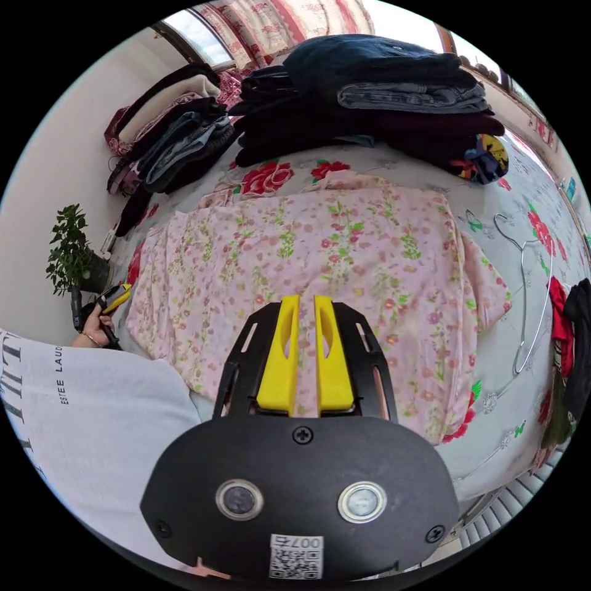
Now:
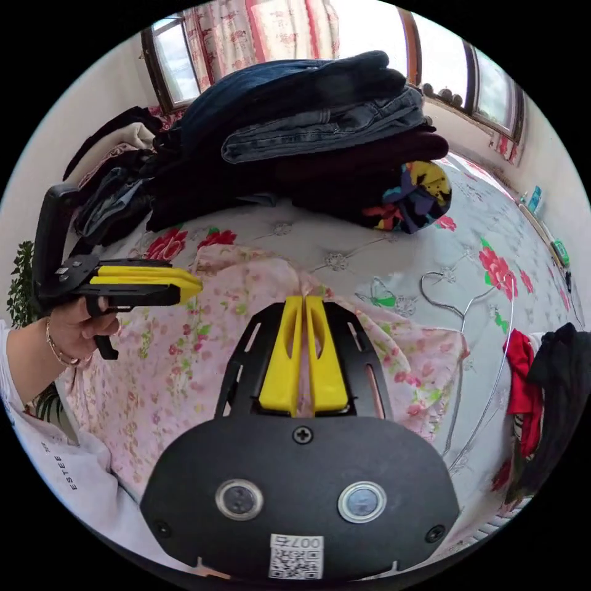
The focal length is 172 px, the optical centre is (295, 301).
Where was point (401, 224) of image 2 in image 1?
[477, 176]
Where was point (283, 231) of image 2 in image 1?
[391, 167]
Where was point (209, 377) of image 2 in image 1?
[368, 262]
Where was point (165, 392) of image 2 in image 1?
[317, 283]
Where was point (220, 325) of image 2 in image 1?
[370, 224]
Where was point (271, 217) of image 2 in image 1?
[375, 156]
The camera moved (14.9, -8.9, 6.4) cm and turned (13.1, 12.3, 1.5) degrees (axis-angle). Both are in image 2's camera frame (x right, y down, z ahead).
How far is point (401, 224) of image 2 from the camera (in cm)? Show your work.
In image 1: (477, 176)
Lens distortion: too large to triangulate
Estimated depth ~ 24.3 cm
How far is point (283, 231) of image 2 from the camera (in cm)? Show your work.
In image 1: (391, 167)
Lens distortion: too large to triangulate
Estimated depth ~ 29.5 cm
